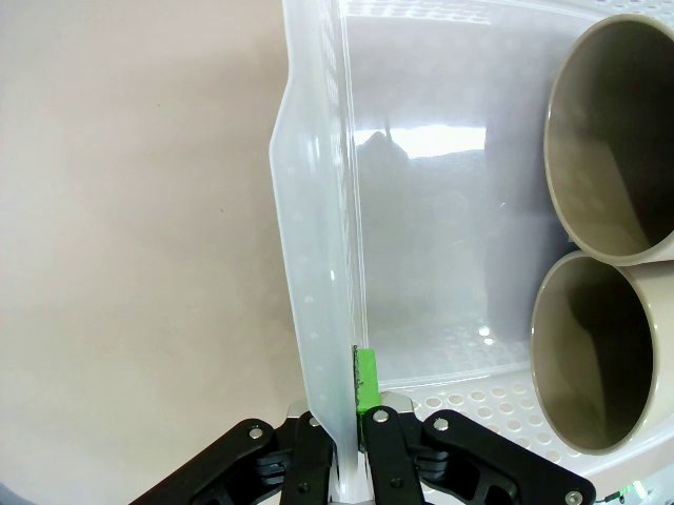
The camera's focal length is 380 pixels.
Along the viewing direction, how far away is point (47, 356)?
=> The estimated depth of point (47, 356) from the camera is 175 millimeters.
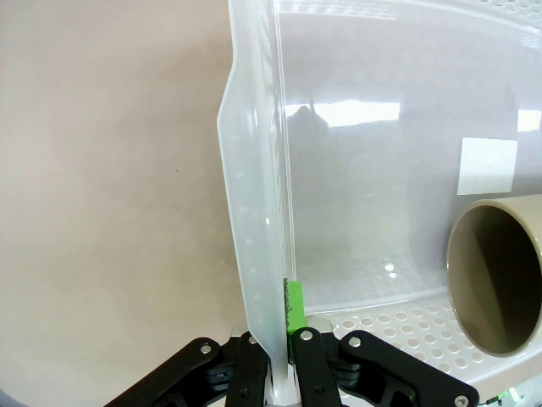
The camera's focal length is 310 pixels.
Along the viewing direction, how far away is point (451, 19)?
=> The estimated depth of point (451, 19) from the camera is 134 millimeters.
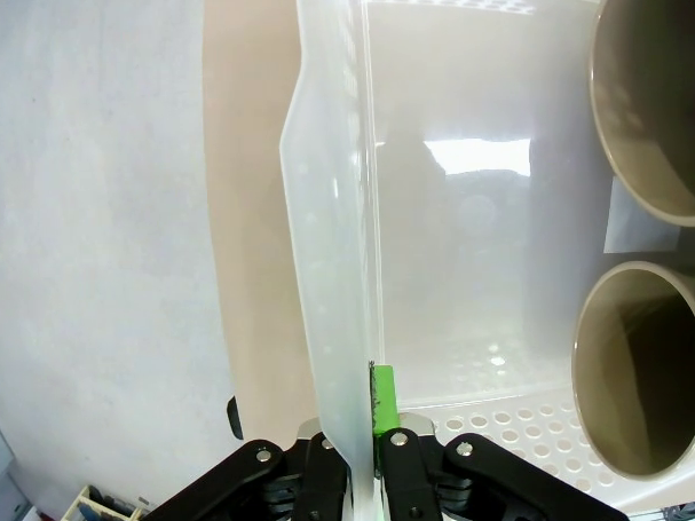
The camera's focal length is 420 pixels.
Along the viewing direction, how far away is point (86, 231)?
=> The estimated depth of point (86, 231) from the camera is 1075 millimeters.
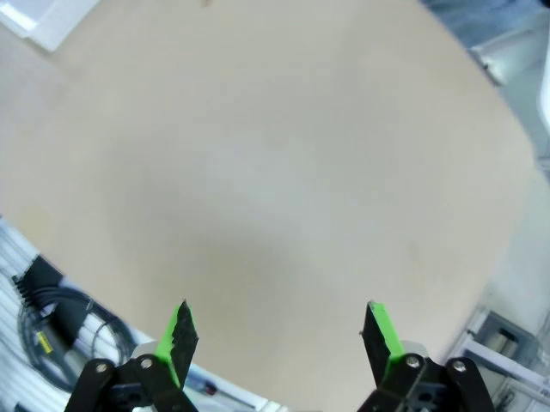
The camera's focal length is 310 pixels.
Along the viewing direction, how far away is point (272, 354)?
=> The estimated depth of point (272, 354) from the camera is 361 millimeters.
